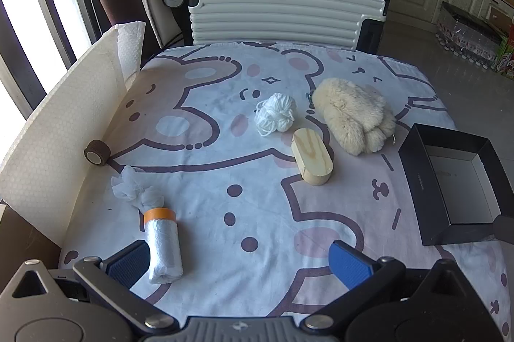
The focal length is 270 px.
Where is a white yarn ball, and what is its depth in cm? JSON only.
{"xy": [275, 113], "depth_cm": 41.6}
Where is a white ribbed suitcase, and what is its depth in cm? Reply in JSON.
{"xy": [284, 10], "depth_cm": 54.0}
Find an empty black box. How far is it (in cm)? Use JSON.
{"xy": [421, 191], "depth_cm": 33.1}
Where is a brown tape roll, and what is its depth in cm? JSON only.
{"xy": [97, 152], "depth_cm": 41.6}
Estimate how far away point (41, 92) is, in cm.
39.3
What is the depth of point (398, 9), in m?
1.112
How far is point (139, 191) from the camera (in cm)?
35.6
